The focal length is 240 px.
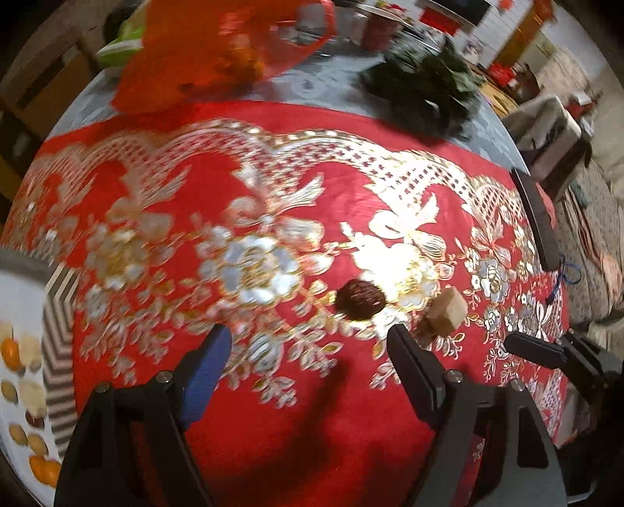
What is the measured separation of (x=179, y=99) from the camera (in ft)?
0.590

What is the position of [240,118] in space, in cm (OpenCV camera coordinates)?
(-6.5, -13.4, 18.7)

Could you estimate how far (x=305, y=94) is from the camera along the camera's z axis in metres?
0.223

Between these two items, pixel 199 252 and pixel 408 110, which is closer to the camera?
pixel 199 252

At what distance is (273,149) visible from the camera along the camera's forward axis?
181mm

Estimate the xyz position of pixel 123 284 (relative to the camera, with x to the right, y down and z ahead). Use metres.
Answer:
(-0.131, 0.015, 0.130)

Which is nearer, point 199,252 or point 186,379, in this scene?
point 186,379

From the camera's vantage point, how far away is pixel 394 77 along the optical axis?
0.710ft

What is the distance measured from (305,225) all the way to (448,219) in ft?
0.437

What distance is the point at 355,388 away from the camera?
137 mm

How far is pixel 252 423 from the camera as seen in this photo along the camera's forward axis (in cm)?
12.1

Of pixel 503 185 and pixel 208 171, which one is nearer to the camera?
pixel 208 171

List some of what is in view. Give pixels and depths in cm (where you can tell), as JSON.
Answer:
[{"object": "pale tan fruit chunk", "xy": [447, 309], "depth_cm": 13.6}, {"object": "white tray", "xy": [58, 351]}, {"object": "dark red date", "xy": [360, 298], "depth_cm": 14.0}]

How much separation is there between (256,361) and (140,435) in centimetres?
10.9

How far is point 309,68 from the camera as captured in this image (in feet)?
0.810

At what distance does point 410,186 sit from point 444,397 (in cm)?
18.0

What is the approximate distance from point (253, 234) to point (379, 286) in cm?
9.3

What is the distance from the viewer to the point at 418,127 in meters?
0.227
